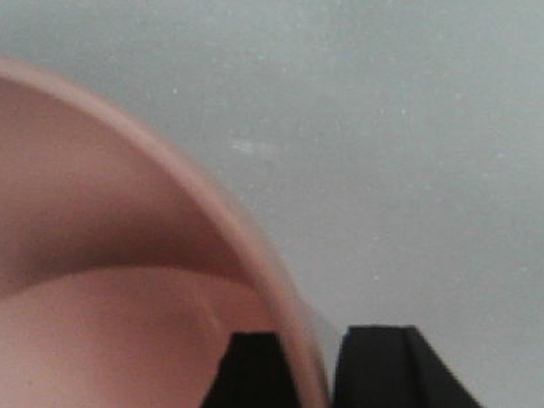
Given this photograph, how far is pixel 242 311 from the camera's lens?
5.88 inches

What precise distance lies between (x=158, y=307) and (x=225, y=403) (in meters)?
0.065

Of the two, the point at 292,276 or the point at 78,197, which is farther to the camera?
the point at 292,276

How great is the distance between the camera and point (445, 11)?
0.543ft

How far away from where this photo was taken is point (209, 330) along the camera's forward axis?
0.497 feet

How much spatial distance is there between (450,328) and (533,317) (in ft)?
0.065

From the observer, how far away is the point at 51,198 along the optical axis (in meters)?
0.143

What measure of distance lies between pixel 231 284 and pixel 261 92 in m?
0.054

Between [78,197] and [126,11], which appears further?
[126,11]

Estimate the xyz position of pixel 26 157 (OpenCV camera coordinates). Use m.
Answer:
(-0.048, -0.009, 0.136)

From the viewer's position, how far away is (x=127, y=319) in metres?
0.154

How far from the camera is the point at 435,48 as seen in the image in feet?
0.544

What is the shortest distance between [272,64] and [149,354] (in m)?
0.078

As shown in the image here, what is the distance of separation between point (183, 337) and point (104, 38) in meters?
0.086

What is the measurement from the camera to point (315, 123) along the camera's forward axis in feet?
0.565

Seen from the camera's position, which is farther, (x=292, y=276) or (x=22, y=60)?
(x=22, y=60)

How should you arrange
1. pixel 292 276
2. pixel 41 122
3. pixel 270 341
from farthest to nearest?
pixel 292 276, pixel 41 122, pixel 270 341

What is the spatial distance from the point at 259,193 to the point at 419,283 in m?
0.047

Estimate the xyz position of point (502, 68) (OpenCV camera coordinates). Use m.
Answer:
(0.056, -0.033, 0.162)

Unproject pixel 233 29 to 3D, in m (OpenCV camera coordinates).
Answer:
(-0.010, -0.046, 0.178)

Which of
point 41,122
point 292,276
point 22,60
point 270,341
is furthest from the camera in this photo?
point 22,60

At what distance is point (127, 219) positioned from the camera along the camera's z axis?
147mm

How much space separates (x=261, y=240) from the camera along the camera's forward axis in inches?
6.66
